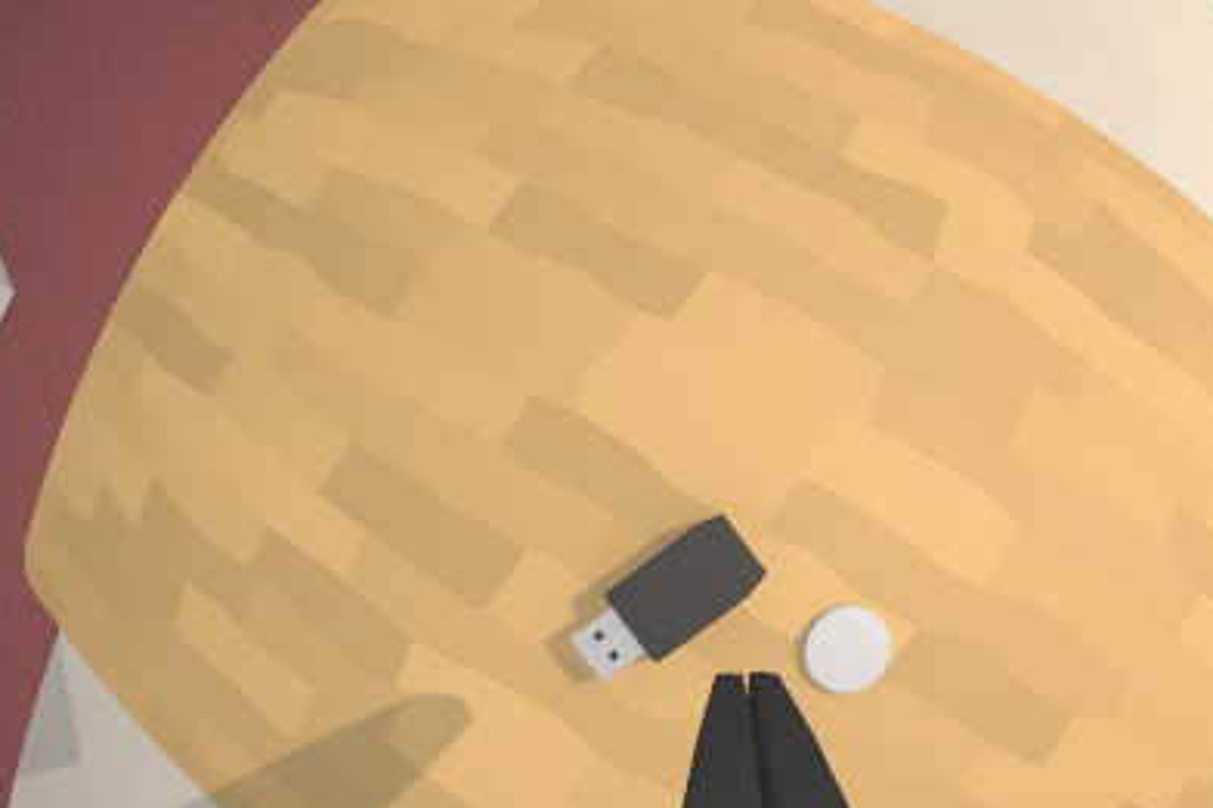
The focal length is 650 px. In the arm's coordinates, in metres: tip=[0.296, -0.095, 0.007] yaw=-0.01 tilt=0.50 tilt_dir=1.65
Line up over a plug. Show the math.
Plug: at (673, 599)
Where the gripper would land: (732, 631)
Gap right in the picture: about -0.012 m
Gap up in the picture: about 0.008 m
Picture right, in the arm's axes = (cos(yaw), sin(yaw)) = (cos(-0.01), sin(-0.01)) = (1.000, -0.010)
Picture up, in the arm's axes = (-sin(yaw), cos(yaw)) = (0.010, 1.000)
Move = gap right * picture right + gap up * picture up = -0.012 * (1.000, -0.010) + 0.008 * (0.010, 1.000) = (-0.012, 0.008) m
Goal = tip + move = (0.296, -0.095) + (-0.012, 0.008) = (0.284, -0.087) m
Length of the move = sqrt((-0.012)^2 + 0.008^2) = 0.014 m
Lined up already (within 0.02 m)? 0.014 < 0.02, so yes
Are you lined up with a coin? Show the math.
Coin: at (846, 648)
Where the gripper would land: (732, 631)
Gap right in the picture: about 0.025 m
Gap up in the picture: about -0.004 m
Picture right, in the arm's axes = (cos(yaw), sin(yaw)) = (cos(-0.01), sin(-0.01)) = (1.000, -0.010)
Picture up, in the arm's axes = (-sin(yaw), cos(yaw)) = (0.010, 1.000)
Move = gap right * picture right + gap up * picture up = 0.025 * (1.000, -0.010) + (-0.004) * (0.010, 1.000) = (0.025, -0.004) m
Goal = tip + move = (0.296, -0.095) + (0.025, -0.004) = (0.321, -0.099) m
Length of the move = sqrt(0.025^2 + (-0.004)^2) = 0.025 m
Lined up (within 0.02 m)? 0.025 >= 0.02, so no
